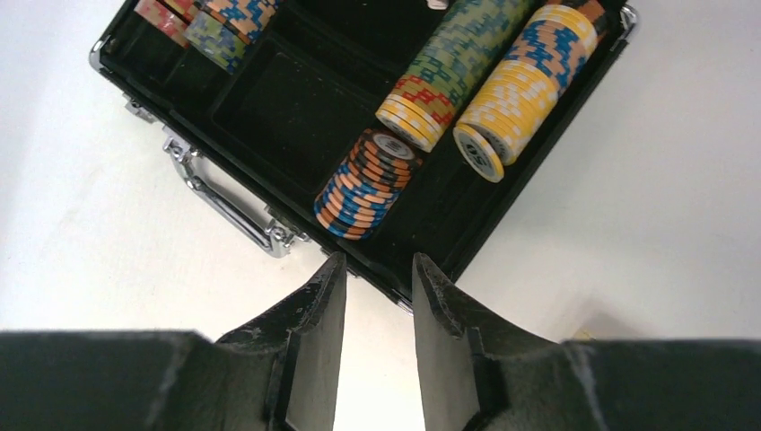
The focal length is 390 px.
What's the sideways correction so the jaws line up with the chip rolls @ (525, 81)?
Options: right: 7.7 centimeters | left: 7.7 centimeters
right: 7.7 centimeters
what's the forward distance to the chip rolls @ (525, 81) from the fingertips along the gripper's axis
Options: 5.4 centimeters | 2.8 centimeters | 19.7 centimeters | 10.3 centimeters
10.3 centimeters
